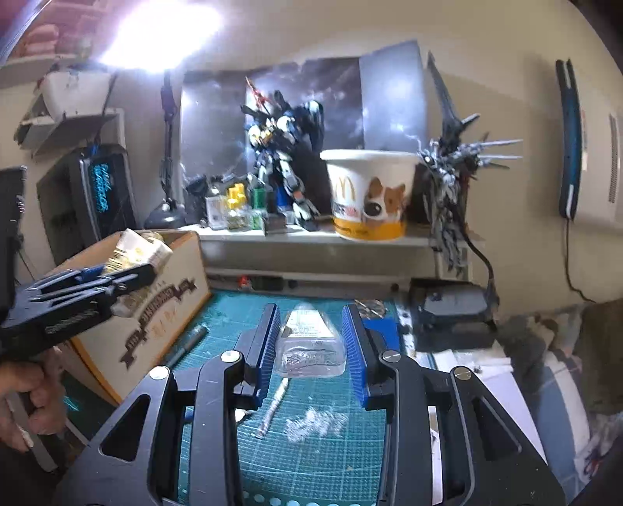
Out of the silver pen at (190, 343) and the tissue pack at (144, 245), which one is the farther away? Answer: the silver pen
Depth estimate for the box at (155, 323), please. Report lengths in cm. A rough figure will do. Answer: approximately 31 centimetres
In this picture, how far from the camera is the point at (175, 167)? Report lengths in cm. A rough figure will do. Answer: approximately 54 centimetres
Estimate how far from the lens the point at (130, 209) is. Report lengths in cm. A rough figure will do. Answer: approximately 56 centimetres
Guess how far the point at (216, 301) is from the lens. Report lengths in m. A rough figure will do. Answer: approximately 0.48 metres
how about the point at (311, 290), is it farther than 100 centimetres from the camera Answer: no
